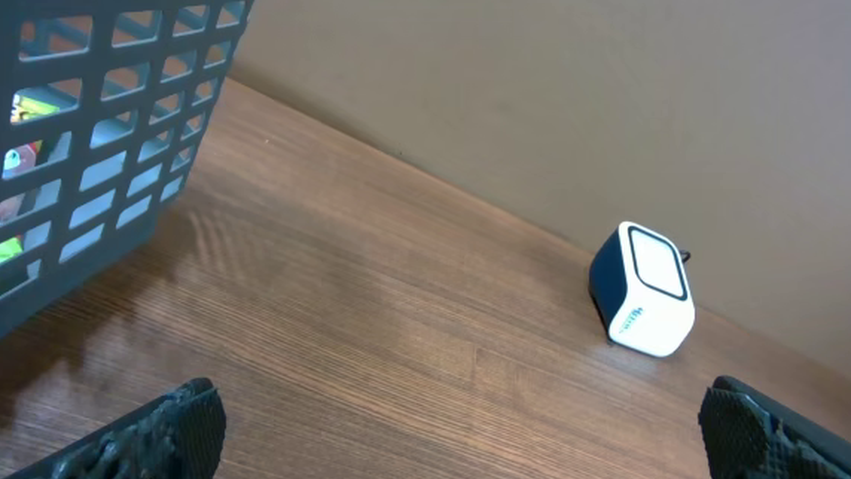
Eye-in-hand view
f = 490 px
(1) My fingers vs the grey plastic basket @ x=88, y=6: how far apart, left to right? Give it in inches. Answer in a sentence.
Solution: I need to move sideways to line up with the grey plastic basket, and the move is 4.6 inches left.
(2) Along the gripper's own up/down axis, how far is the grey plastic basket from the gripper's pointing line? Give it in inches. Answer in a sentence.
Solution: The gripper's vertical error to the grey plastic basket, expressed in its own frame, is 2.8 inches up.
